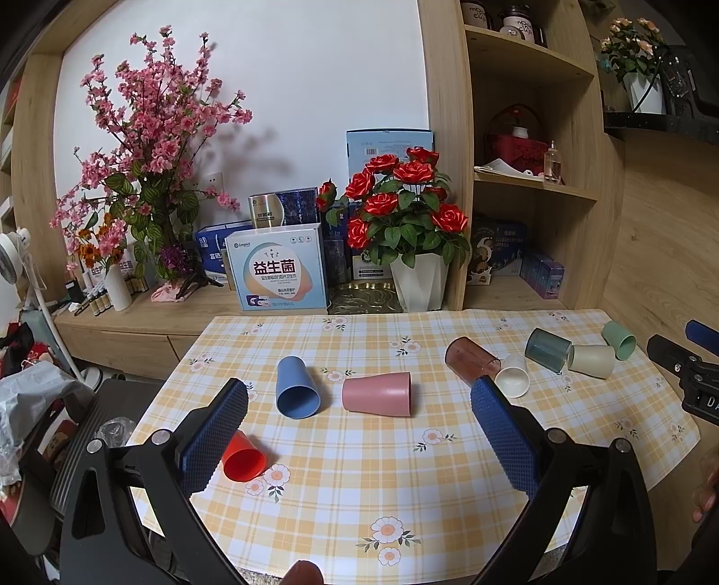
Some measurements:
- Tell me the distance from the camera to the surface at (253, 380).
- 50.5 cm.
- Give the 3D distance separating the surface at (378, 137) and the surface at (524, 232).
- 60.4 cm.
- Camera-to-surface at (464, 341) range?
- 48.6 cm.
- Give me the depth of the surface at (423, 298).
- 70.0 cm.
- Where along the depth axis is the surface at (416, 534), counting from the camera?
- 24.1 cm.
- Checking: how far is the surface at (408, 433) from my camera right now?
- 38.8 cm.
